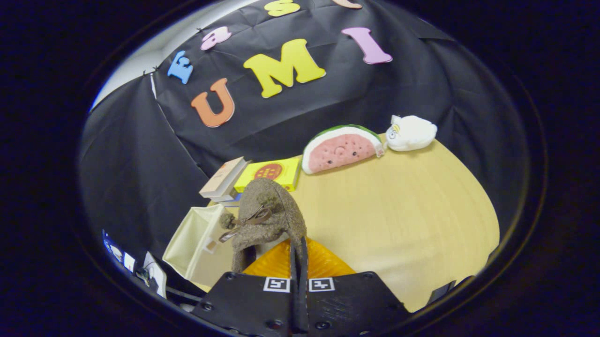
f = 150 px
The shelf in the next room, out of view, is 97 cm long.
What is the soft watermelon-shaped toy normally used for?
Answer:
Playing or cuddling
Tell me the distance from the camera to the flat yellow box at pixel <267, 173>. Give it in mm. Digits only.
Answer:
607
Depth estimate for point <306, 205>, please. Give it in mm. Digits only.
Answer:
457
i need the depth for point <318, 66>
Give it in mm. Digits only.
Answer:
566
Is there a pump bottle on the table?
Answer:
No, there isn't
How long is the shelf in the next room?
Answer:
The shelf in the next room is 97 cm long.
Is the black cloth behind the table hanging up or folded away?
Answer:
Hanging up
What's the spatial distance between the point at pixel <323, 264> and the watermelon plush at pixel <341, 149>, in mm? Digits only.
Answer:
461
